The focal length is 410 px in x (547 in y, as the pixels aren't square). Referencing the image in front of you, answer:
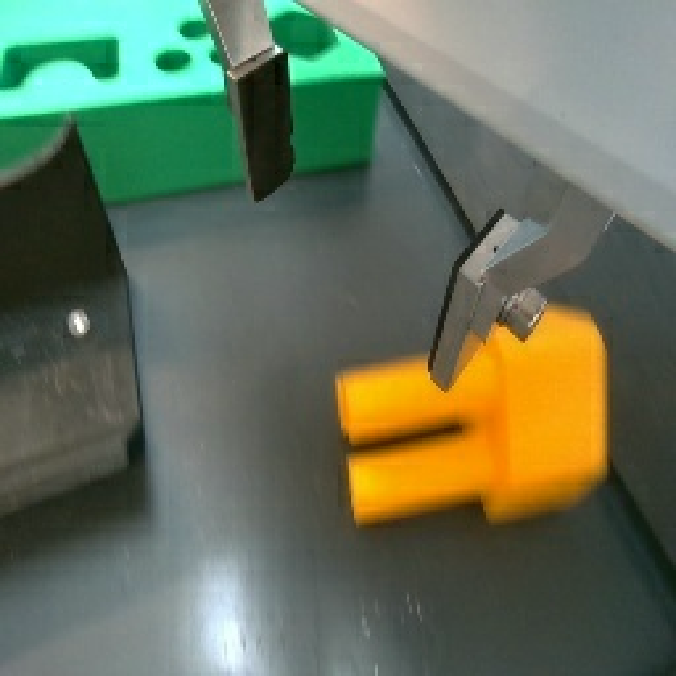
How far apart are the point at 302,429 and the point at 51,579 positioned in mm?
111

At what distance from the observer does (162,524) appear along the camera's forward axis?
17.4 cm

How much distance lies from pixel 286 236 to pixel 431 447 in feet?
0.44

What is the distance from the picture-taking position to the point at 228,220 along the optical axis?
258mm

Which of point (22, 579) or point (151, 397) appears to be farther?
point (151, 397)

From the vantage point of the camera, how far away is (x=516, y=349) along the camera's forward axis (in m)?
0.15

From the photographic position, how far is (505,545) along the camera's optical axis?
181 millimetres

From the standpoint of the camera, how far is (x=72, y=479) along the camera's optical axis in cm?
14.4

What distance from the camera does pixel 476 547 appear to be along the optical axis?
18.0 centimetres

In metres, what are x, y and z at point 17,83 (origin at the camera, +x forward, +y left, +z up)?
(0.243, 0.186, 0.114)

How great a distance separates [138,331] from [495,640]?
0.20m

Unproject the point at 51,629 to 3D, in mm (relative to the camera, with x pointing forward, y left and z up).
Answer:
(153, 105, -82)

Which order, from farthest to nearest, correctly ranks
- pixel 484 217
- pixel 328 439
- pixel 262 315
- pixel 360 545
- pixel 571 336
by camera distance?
pixel 484 217, pixel 262 315, pixel 328 439, pixel 360 545, pixel 571 336

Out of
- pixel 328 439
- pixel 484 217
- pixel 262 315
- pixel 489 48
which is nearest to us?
pixel 489 48

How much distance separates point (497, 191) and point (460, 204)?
0.03 m

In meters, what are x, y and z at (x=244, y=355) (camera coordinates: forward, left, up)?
(0.214, 0.045, -0.007)

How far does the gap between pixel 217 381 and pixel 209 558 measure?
64 mm

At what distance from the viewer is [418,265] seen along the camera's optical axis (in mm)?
253

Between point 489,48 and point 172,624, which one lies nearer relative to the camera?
point 489,48

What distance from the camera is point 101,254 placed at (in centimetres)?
21.2

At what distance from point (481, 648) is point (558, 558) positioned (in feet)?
0.16

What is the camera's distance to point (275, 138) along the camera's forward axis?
0.15 m

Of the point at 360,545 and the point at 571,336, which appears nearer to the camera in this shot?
the point at 571,336
